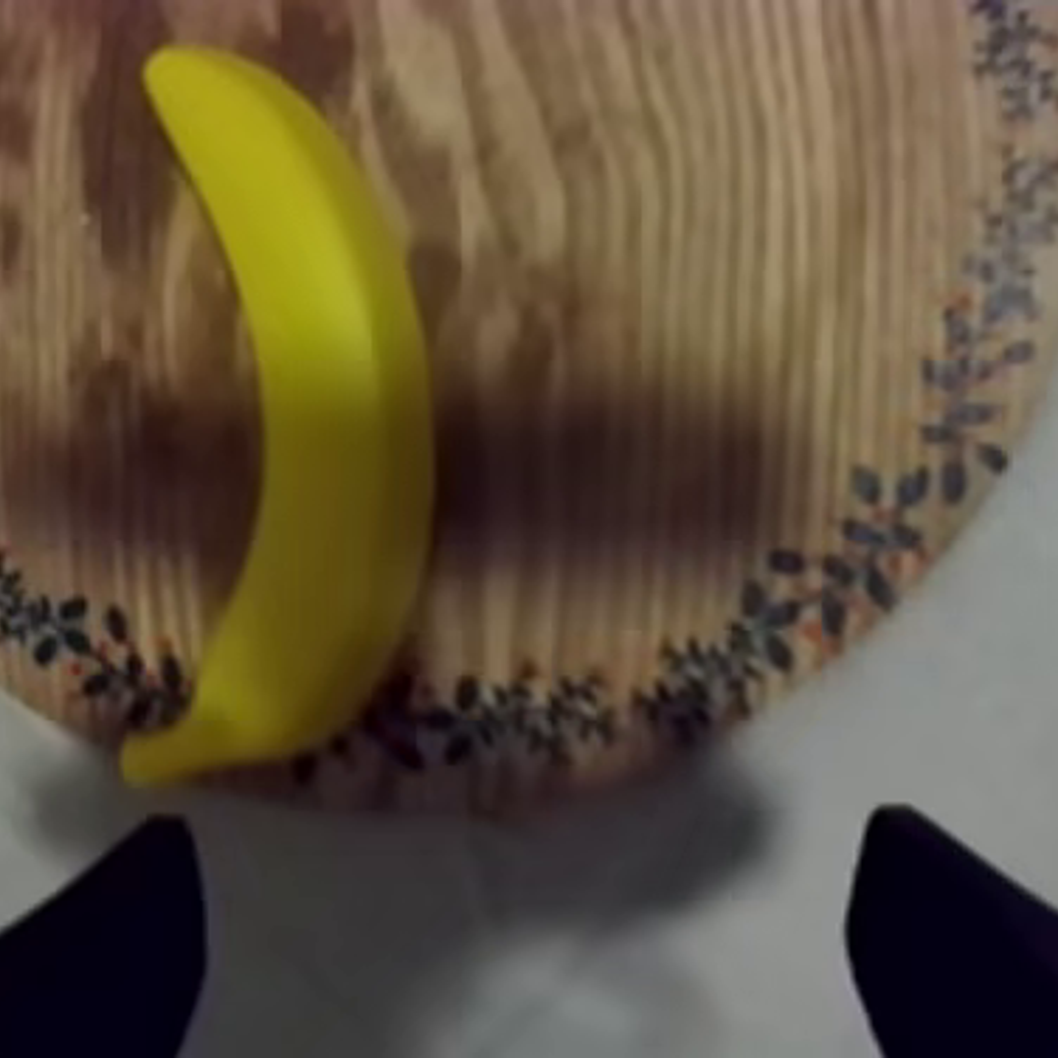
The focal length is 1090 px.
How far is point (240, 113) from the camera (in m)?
0.204
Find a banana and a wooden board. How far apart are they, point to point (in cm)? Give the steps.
Banana: at (308, 423), depth: about 20.7 cm
Wooden board: at (687, 254), depth: about 21.8 cm
Difference across the image: about 8.4 cm
Depth difference = 21.8 - 20.7 = 1.1 cm
Straight-line distance = sqrt(difference across the image^2 + depth difference^2) = sqrt(8.4^2 + 1.1^2) = 8.5 cm
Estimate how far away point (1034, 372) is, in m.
0.216
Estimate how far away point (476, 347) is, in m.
0.224
